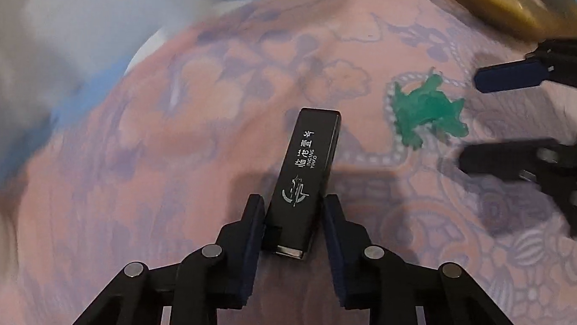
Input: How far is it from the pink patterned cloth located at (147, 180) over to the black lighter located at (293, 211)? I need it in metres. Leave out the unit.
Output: 0.091
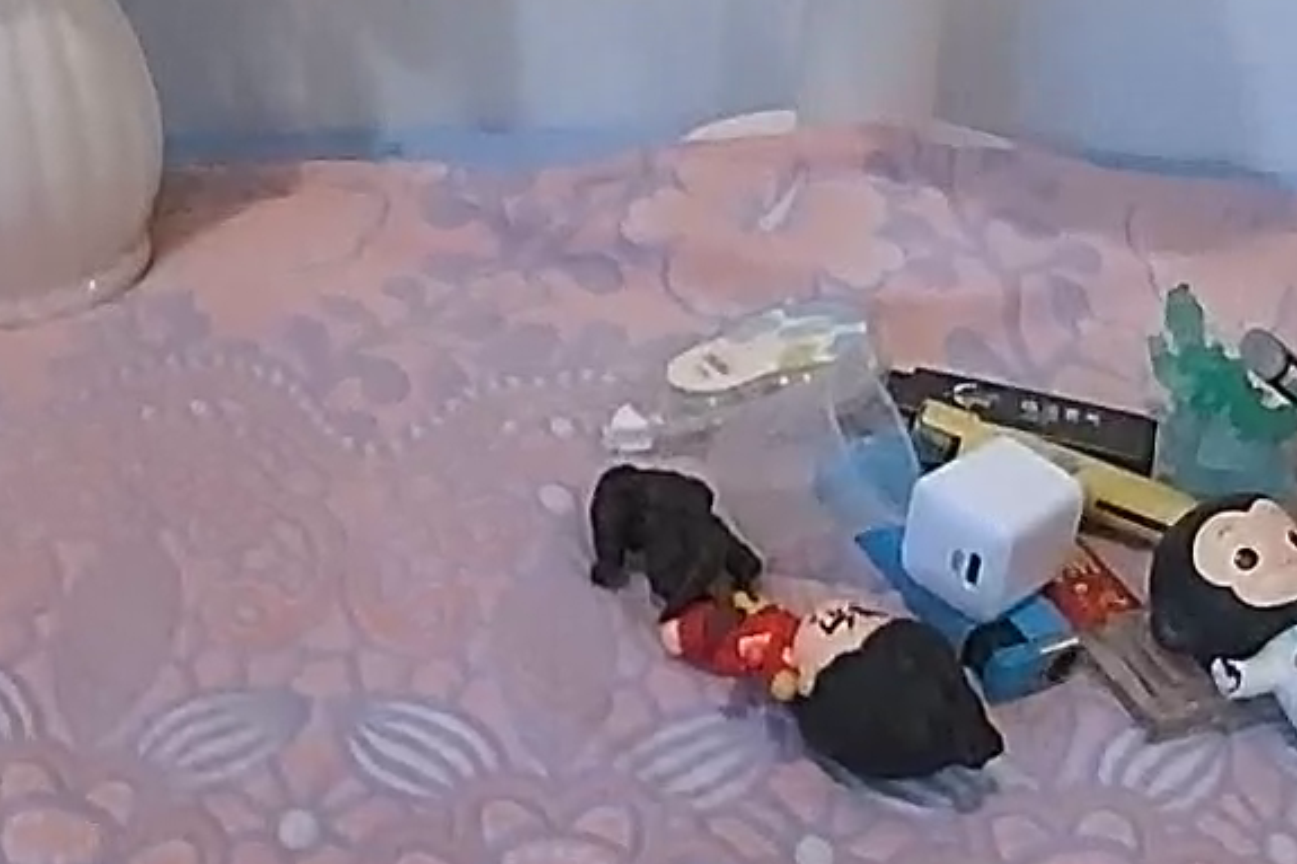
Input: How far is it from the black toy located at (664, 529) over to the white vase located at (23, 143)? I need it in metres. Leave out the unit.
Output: 0.229
